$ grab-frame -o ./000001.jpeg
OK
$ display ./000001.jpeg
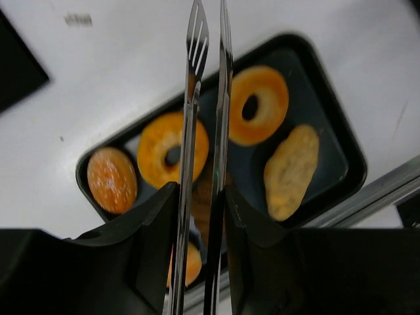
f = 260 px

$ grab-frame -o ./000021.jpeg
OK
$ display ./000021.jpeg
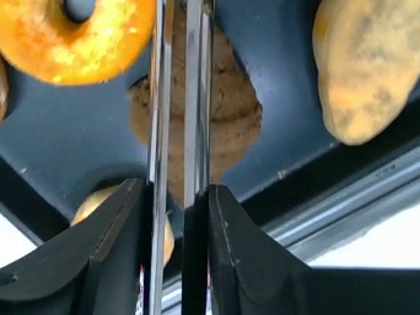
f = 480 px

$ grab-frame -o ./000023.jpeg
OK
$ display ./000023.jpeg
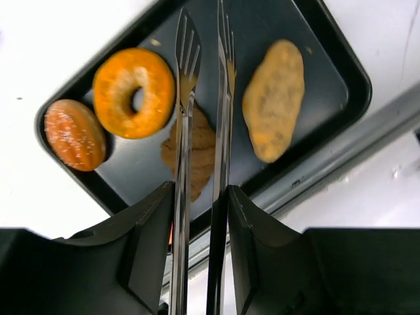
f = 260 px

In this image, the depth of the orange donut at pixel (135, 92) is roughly 301mm.
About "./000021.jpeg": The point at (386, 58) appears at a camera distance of 243mm.
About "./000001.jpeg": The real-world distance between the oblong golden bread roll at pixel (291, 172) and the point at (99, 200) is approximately 237mm.
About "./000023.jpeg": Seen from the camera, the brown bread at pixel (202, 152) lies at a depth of 276mm.
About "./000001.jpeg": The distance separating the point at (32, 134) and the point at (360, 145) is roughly 446mm.
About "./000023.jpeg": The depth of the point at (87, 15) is 282mm.
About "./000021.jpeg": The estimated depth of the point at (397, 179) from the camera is 308mm.
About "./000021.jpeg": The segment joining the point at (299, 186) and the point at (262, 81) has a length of 73mm.
